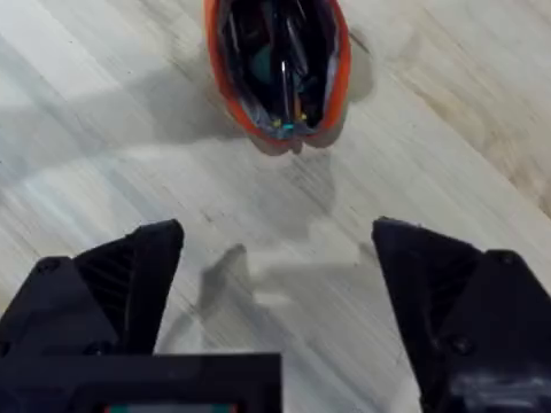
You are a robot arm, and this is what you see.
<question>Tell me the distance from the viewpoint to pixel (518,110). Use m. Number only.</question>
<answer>0.37</answer>
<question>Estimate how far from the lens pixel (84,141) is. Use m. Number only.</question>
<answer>0.38</answer>
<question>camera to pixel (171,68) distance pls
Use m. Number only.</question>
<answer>0.38</answer>
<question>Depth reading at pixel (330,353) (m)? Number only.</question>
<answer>0.36</answer>
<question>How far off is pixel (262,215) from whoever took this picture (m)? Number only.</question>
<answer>0.37</answer>
